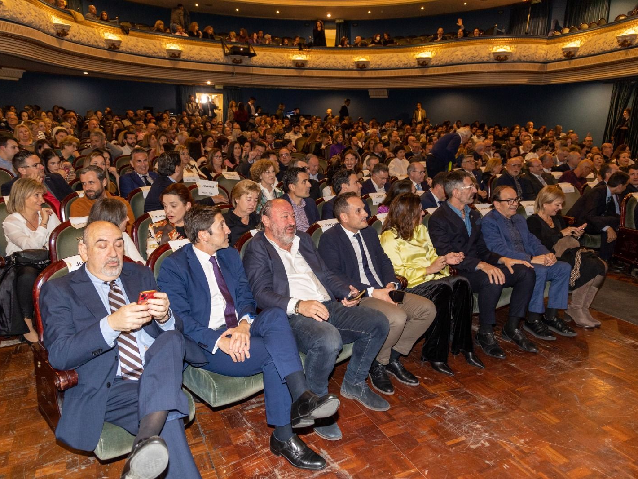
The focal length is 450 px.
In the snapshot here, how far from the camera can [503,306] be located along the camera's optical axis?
348 cm

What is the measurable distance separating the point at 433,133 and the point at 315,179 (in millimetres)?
8200

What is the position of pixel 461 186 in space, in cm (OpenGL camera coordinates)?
(106, 40, -339)

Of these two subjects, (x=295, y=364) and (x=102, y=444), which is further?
(x=295, y=364)

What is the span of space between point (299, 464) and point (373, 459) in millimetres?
364

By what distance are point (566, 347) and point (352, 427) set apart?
6.41ft

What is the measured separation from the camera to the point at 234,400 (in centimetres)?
214

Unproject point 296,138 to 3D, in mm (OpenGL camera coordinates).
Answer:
(-556, 2486, -11132)

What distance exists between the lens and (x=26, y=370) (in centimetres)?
283

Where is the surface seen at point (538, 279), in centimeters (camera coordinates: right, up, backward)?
(166, -30, -346)

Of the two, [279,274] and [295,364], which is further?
[279,274]

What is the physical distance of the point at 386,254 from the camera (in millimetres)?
3188

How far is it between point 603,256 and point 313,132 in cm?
633

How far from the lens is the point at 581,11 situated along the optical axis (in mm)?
14304

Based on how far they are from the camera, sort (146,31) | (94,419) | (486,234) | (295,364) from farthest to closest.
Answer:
(146,31) → (486,234) → (295,364) → (94,419)

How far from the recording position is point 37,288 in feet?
6.33

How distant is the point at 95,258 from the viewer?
6.09 feet

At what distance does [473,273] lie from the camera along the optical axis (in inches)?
131

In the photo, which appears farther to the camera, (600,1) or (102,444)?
(600,1)

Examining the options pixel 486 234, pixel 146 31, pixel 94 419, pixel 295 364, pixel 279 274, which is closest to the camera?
pixel 94 419

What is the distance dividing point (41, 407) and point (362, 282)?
6.04 feet

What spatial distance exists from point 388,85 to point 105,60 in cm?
946

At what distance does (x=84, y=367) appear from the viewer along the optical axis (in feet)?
5.75
